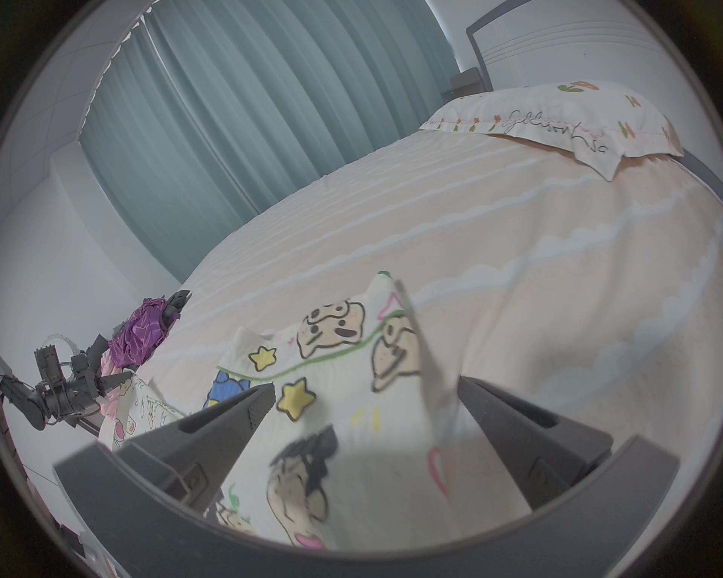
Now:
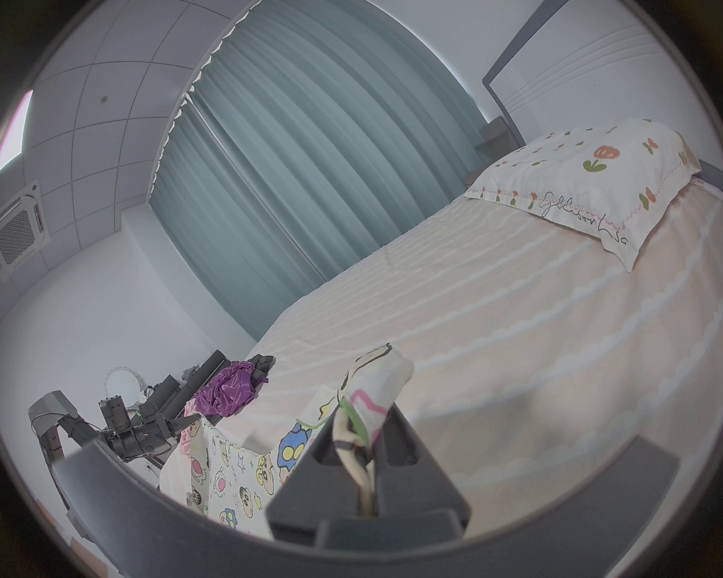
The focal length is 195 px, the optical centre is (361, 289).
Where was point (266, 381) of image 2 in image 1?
[178, 317]
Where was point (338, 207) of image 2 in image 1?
[281, 132]
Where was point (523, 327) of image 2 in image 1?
[483, 210]
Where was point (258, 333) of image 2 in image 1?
[186, 277]
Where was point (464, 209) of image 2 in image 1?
[418, 139]
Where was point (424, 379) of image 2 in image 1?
[341, 275]
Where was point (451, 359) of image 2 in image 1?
[381, 248]
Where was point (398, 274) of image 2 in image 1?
[334, 190]
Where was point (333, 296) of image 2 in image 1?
[262, 224]
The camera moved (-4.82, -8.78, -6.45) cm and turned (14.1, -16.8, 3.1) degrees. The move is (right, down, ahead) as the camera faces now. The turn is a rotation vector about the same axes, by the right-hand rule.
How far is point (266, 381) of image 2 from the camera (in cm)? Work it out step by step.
In image 1: (178, 317)
Lens distortion: too large to triangulate
Depth ≈ 57.1 cm
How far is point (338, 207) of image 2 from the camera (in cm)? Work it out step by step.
In image 1: (281, 132)
Lens distortion: too large to triangulate
Depth ≈ 134.0 cm
